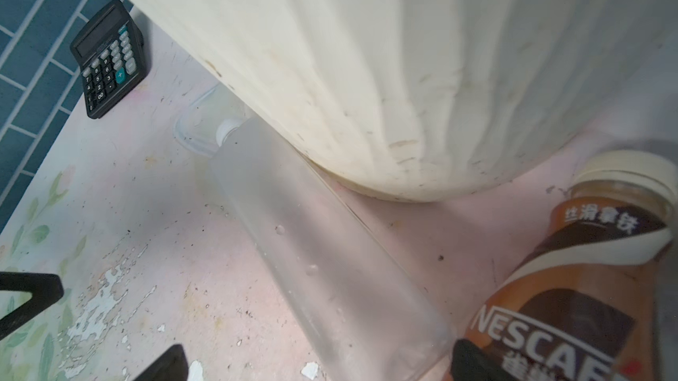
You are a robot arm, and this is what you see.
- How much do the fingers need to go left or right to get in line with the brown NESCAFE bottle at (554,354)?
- 81 mm right
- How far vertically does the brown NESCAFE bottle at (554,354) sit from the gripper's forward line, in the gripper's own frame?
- 5 mm up
